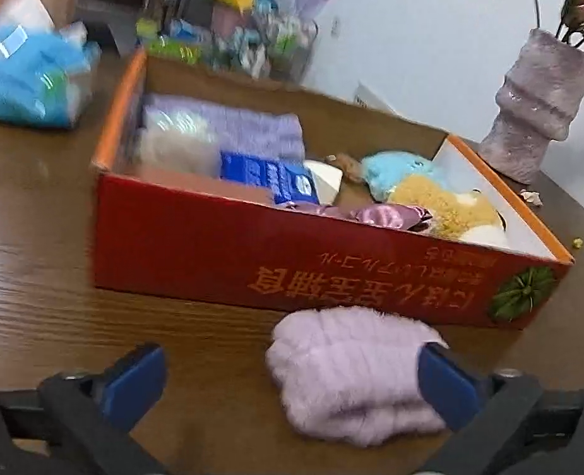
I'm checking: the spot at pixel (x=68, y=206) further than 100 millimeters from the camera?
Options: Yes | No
Yes
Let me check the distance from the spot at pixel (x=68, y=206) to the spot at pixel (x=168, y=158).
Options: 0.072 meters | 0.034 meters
0.072 meters
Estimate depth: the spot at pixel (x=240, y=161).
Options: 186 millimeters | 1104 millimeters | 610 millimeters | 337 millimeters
337 millimeters
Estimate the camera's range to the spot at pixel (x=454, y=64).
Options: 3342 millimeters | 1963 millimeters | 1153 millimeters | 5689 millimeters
1153 millimeters
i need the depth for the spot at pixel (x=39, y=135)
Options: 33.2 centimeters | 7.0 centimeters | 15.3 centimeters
33.2 centimeters
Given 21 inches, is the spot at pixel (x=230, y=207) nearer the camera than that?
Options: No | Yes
Yes
